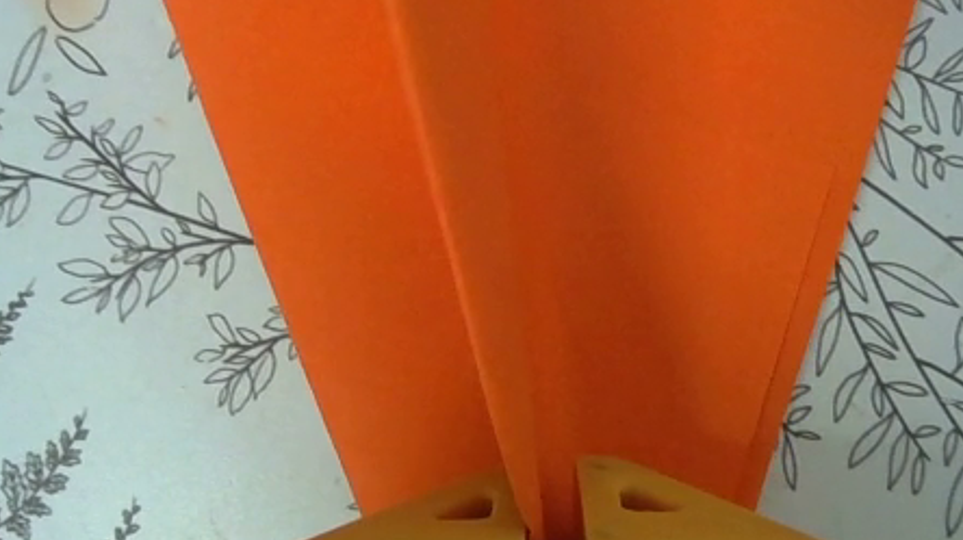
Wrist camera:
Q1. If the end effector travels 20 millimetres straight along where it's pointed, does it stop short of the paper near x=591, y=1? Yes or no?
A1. Yes.

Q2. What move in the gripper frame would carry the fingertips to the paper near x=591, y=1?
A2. 4 millimetres right, 47 millimetres up and 35 millimetres forward.

